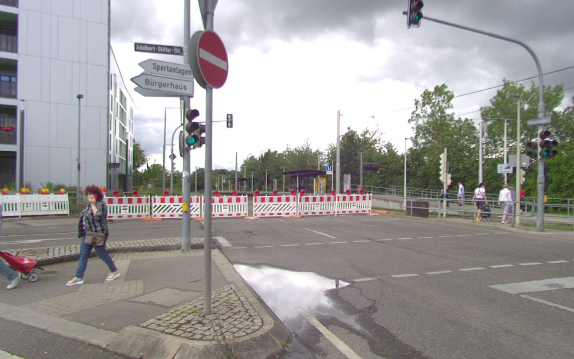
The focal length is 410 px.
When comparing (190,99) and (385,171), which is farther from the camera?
(385,171)

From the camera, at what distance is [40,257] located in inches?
329

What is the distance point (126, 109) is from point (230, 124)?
5363cm

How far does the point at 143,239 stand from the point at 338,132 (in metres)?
21.2

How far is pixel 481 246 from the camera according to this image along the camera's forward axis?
10242 mm

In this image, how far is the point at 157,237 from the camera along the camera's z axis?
1266cm

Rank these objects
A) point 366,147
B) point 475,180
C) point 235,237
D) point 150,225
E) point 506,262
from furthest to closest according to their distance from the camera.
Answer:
1. point 366,147
2. point 475,180
3. point 150,225
4. point 235,237
5. point 506,262

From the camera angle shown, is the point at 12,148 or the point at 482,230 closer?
the point at 482,230

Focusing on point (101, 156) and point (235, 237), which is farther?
point (101, 156)

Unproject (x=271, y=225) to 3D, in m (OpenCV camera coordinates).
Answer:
(-0.60, 1.84, 16.57)

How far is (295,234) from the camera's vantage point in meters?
13.5

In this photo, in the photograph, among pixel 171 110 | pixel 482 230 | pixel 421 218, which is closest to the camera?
pixel 482 230

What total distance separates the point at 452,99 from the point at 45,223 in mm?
39210

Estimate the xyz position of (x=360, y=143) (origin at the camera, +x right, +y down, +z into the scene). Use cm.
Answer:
(1099, -516, 6089)

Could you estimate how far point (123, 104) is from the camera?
236 ft

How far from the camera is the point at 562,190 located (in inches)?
1169

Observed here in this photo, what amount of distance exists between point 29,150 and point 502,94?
1453 inches

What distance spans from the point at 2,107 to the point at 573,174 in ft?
128

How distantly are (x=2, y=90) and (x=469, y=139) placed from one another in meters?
38.3

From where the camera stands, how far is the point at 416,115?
158 ft

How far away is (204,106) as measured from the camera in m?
4.16

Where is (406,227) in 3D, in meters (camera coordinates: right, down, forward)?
(4.48, 1.77, 15.23)

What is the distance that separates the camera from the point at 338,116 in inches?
1228
